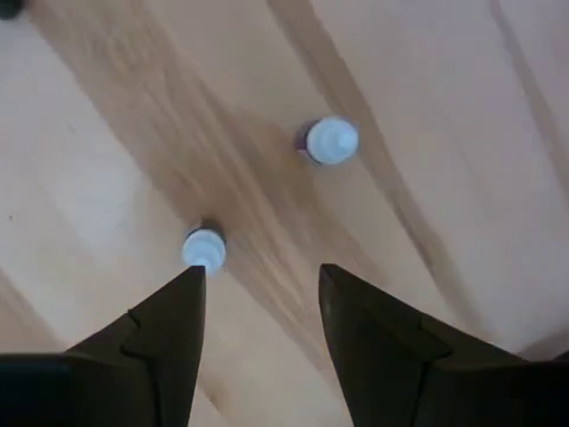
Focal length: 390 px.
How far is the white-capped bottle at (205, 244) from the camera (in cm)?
16.6
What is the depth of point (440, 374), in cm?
5.5
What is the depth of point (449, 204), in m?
0.190
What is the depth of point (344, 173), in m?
0.184
